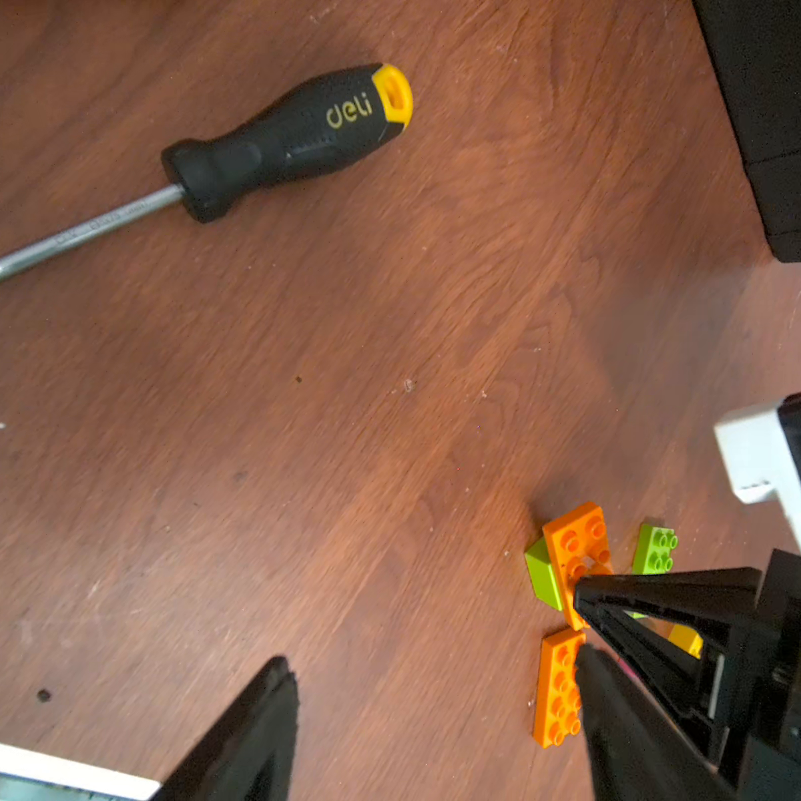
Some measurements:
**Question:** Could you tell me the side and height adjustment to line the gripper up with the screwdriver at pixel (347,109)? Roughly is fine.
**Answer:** 3 cm to the left / 10 cm up

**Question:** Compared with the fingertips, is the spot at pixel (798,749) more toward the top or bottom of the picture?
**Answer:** bottom

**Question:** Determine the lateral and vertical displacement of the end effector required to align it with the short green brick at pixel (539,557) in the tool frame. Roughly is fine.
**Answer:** 5 cm to the right / 10 cm down

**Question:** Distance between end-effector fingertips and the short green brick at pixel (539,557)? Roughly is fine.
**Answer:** 17 cm

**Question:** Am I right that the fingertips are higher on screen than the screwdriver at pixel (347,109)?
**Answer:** no

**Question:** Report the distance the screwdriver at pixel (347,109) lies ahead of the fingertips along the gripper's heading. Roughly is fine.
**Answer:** 12 cm

